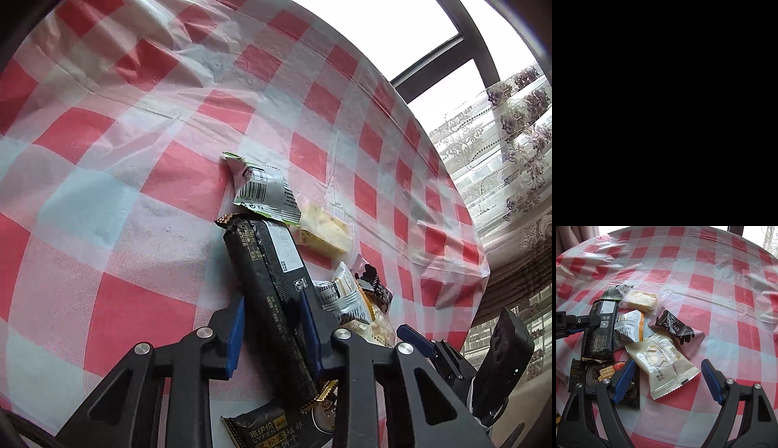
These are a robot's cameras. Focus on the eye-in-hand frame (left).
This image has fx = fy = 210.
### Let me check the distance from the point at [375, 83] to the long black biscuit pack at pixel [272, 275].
about 40.5 centimetres

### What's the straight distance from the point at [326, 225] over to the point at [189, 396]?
about 16.6 centimetres

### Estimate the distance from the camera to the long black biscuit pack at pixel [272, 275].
about 11.9 centimetres

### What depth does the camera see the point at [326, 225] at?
about 18.4 centimetres

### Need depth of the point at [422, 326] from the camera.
about 28.5 centimetres

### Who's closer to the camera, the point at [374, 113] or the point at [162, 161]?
the point at [162, 161]

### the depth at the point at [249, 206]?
about 13.4 centimetres

